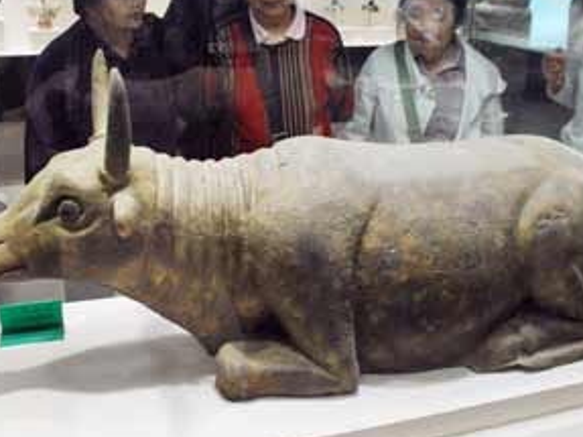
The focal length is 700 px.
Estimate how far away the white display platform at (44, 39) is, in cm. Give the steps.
Endpoints: (27, 31), (62, 31)
Physical size ≈ 8.4 cm
Apparent size = 62 - 27 = 35 px
Depth = focal length × physical size / apparent size = 700 × 8.4 / 35 = 168.0 cm
